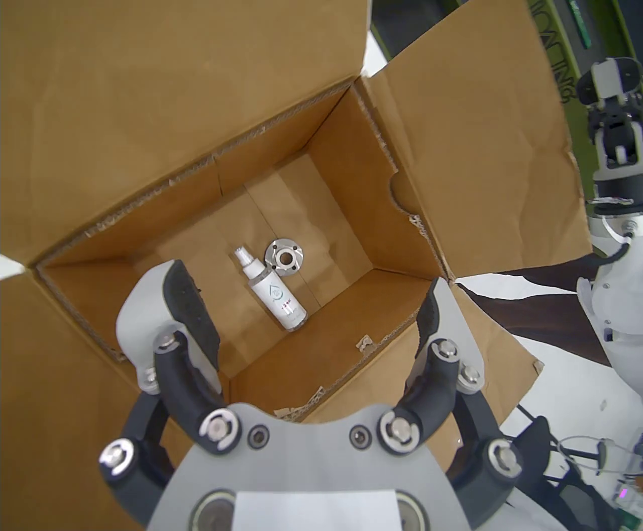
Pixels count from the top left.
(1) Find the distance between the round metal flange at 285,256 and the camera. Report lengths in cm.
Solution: 35.7 cm.
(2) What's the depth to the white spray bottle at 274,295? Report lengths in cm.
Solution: 33.0 cm.
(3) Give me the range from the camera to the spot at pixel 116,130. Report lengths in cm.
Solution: 12.0 cm.
